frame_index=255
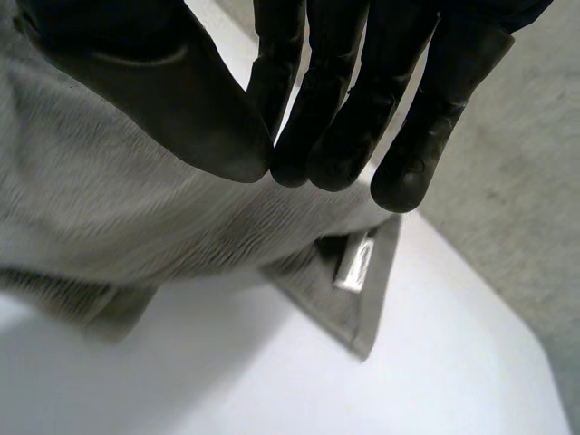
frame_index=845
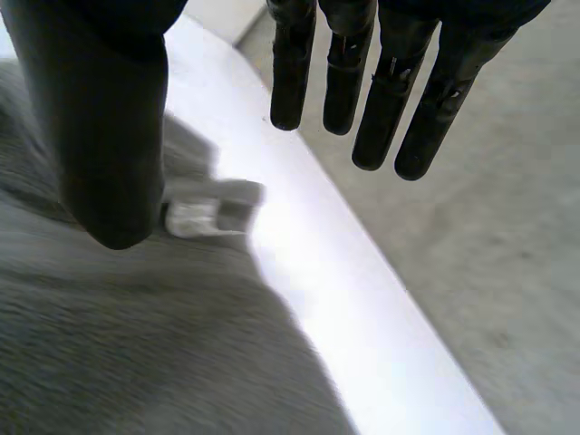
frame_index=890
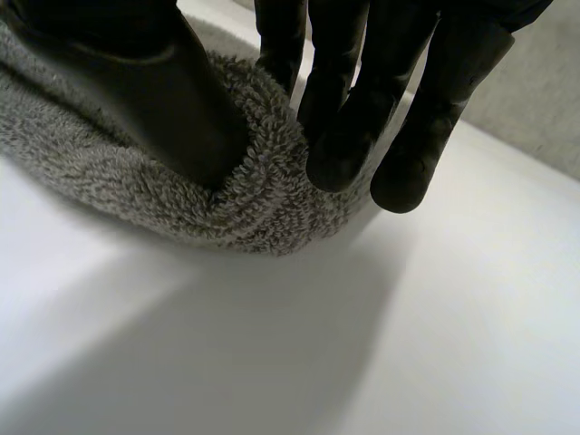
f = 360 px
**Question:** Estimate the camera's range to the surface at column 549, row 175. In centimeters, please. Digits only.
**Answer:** 48.0

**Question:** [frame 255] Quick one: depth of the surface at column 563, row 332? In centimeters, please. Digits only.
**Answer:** 57.7

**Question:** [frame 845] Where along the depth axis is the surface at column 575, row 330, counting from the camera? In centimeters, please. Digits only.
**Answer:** 45.2

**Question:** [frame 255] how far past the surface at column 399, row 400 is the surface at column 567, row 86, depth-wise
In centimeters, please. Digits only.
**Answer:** 24.0

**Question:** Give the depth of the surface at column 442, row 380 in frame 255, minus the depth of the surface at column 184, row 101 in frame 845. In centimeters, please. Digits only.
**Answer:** -16.8

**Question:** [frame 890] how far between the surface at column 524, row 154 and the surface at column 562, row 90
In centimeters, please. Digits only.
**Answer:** 9.5

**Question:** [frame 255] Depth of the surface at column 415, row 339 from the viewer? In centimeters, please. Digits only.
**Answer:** 32.6

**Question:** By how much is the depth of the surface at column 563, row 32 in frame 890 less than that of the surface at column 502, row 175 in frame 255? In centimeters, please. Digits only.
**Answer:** 8.7

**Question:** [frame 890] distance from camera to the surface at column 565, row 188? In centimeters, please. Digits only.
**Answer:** 45.6

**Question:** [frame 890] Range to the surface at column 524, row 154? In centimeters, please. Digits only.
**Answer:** 52.0

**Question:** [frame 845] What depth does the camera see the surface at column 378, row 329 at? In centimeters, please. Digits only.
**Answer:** 43.2

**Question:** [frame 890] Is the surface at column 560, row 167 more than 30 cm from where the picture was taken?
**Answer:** yes

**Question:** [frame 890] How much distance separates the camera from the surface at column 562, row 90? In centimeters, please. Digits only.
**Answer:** 49.4

